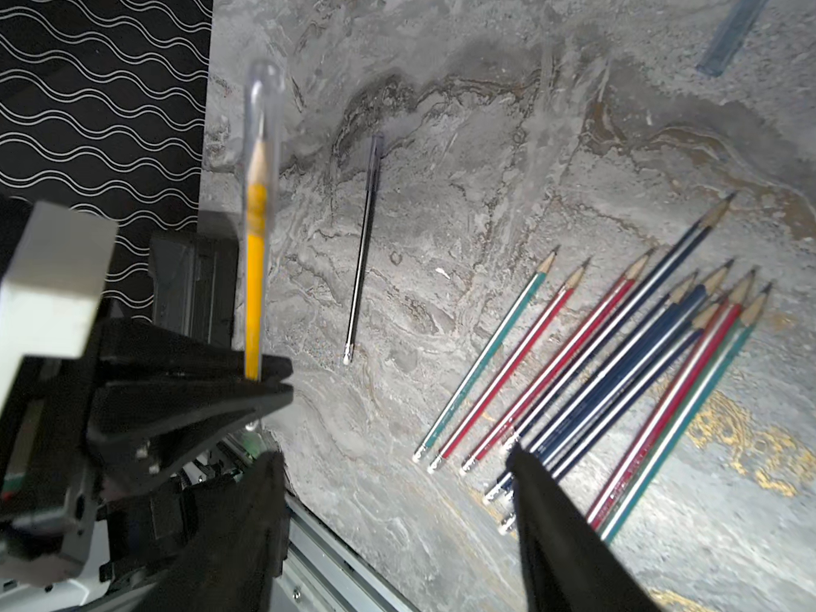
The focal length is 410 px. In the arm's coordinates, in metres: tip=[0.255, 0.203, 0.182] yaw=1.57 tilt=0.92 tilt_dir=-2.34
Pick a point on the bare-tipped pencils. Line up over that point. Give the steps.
Bare-tipped pencils: at (624, 362)
Spot straight below the gripper: (623, 379)
Offset right in the image ≈ 0.001 m
Offset up in the image ≈ 0.009 m
Image right, in the arm's axes = (cos(yaw), sin(yaw)) = (cos(1.57), sin(1.57)) = (0.001, 1.000)
Image up, in the arm's axes = (-sin(yaw), cos(yaw)) = (-1.000, 0.001)
Move = offset right · image right + offset up · image up = 0.001 · (0.001, 1.000) + 0.009 · (-1.000, 0.001) = (-0.009, 0.001) m
Target = tip + move = (0.255, 0.203) + (-0.009, 0.001) = (0.246, 0.204) m
Distance to move = √((-0.009)² + 0.001²) = 0.009 m
Lined up before the move (within 0.02 m)? 0.009 < 0.02, so yes
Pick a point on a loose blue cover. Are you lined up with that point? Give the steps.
Loose blue cover: at (748, 9)
Spot straight below the gripper: (623, 379)
Offset right in the image ≈ 0.064 m
Offset up in the image ≈ 0.168 m
Image right, in the arm's axes = (cos(yaw), sin(yaw)) = (cos(1.57), sin(1.57)) = (0.001, 1.000)
Image up, in the arm's axes = (-sin(yaw), cos(yaw)) = (-1.000, 0.001)
Move = offset right · image right + offset up · image up = 0.064 · (0.001, 1.000) + 0.168 · (-1.000, 0.001) = (-0.168, 0.064) m
Target = tip + move = (0.255, 0.203) + (-0.168, 0.064) = (0.087, 0.267) m
Distance to move = √((-0.168)² + 0.064²) = 0.180 m
Lined up (within 0.02 m)? 0.180 ≥ 0.02, so no
